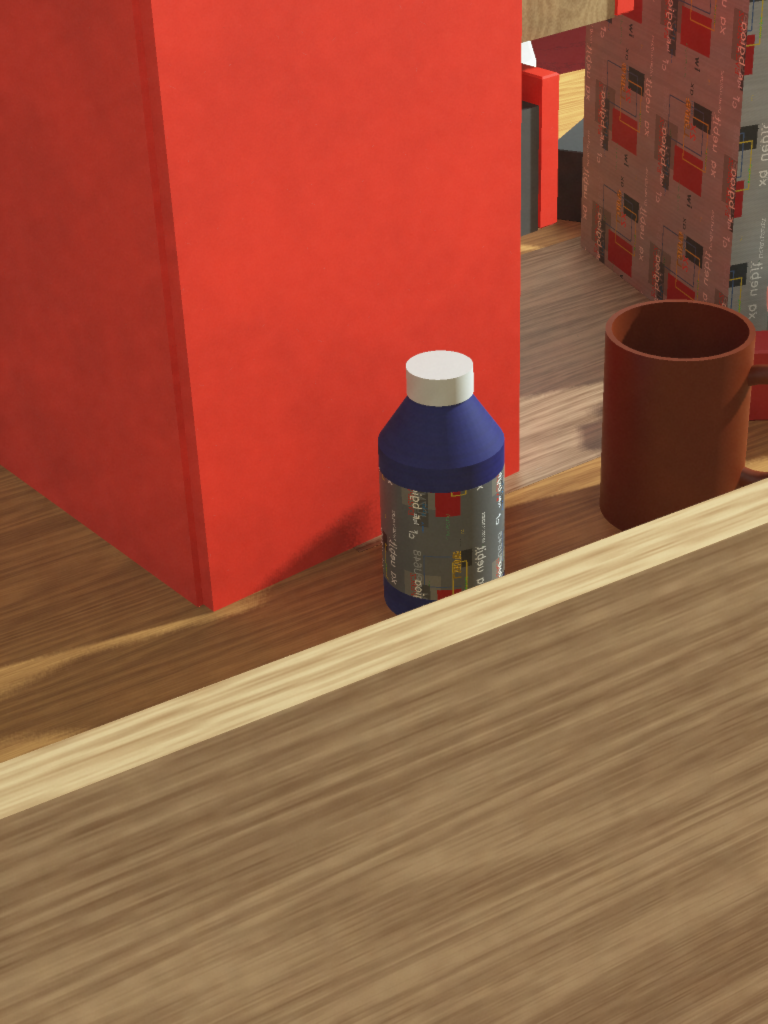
Q: How far from the camera would you say the bottle at (440, 486) is?
A: 75.7 cm
Q: Could you estimate how far the surface at (310, 72) is from the camera?
A: 73.1 cm
Q: How far away does the surface at (275, 757) sit from the point where this was shot?
A: 43.9 cm
